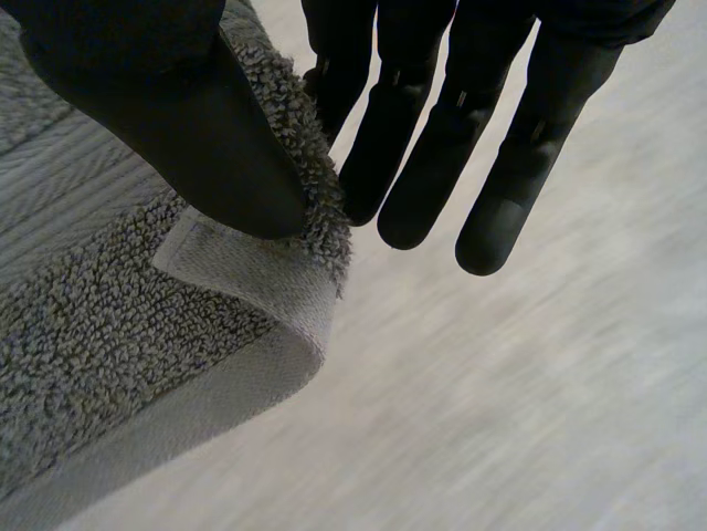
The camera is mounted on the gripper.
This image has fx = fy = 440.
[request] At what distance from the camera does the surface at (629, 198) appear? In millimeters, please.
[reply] 694 mm.
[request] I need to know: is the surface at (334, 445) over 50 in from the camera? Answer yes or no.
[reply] no
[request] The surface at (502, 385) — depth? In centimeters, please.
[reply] I'd estimate 61 cm.
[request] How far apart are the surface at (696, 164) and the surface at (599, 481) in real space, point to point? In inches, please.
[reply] Roughly 21 in in a straight line.
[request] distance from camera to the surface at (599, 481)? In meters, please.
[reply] Somewhere near 0.63 m.
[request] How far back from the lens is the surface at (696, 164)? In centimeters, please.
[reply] 73 cm.
